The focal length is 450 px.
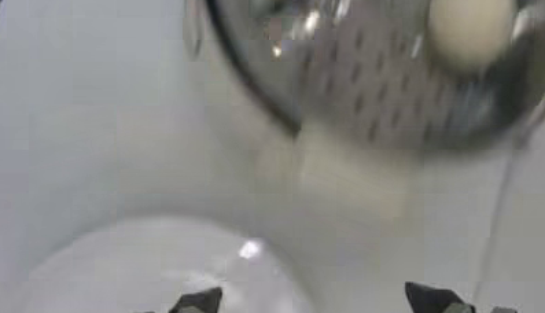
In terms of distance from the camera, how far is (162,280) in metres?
0.43

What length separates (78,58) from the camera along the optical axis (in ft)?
1.42

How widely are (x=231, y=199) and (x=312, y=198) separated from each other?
0.295ft

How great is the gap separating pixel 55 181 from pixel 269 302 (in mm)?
232

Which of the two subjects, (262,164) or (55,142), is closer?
(55,142)

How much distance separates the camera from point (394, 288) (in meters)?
0.52

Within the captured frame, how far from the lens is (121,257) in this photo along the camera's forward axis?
413 millimetres

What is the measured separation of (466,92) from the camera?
0.38 m

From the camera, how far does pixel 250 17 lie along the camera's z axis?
0.32m

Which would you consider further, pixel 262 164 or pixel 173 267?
pixel 262 164

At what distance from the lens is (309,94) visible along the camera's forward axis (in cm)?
33.4

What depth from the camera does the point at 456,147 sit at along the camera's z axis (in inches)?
12.73

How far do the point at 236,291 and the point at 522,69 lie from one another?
326mm

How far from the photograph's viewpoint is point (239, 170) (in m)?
0.47

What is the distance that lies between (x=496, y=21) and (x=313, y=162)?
0.18 m

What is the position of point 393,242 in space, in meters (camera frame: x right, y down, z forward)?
(0.142, 0.101, 0.520)

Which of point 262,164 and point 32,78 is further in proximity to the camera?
point 262,164

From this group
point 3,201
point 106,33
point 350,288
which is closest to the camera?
point 3,201

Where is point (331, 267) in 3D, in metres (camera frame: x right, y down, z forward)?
(0.066, 0.123, 0.493)

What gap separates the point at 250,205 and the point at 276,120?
0.545 ft

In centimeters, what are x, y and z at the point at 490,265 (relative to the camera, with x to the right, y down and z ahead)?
(27.9, 13.9, 55.4)

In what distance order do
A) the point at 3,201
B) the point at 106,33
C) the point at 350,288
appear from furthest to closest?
the point at 350,288
the point at 106,33
the point at 3,201

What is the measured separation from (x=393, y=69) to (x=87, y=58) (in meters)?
0.28
